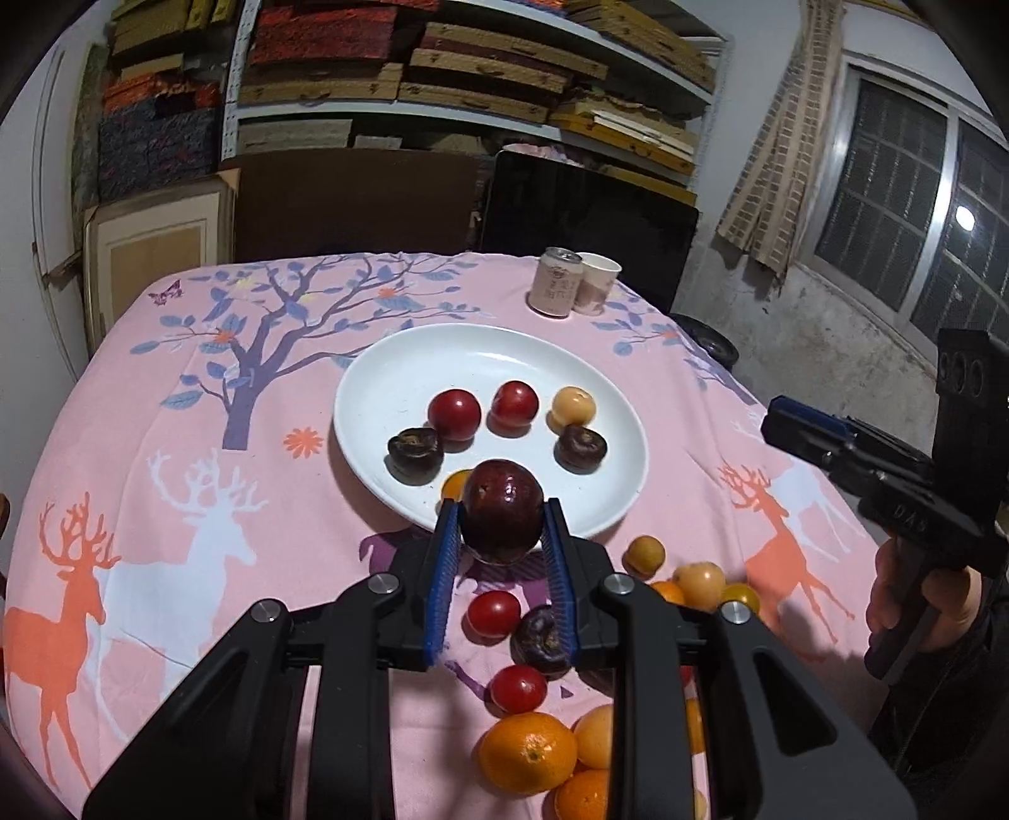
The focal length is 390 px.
Would a 5 cm slot accommodate the dark red plum located at (503,519) widthwise?
[a] No
[b] Yes
b
I want to know how far the white plate located at (391,379) is from the dark red plum located at (503,519).
[a] 25 cm
[b] 54 cm
a
